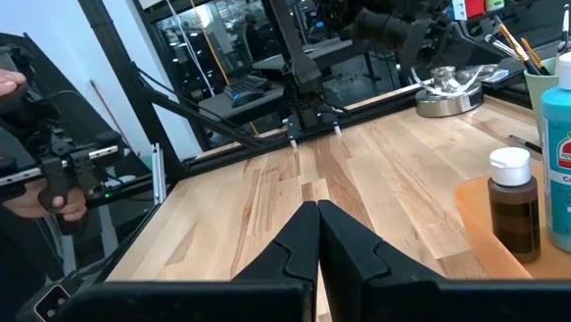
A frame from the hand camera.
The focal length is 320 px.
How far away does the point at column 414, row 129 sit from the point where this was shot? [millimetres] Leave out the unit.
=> 610
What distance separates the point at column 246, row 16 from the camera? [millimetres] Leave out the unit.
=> 3493
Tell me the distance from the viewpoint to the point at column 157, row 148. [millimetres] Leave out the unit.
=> 752
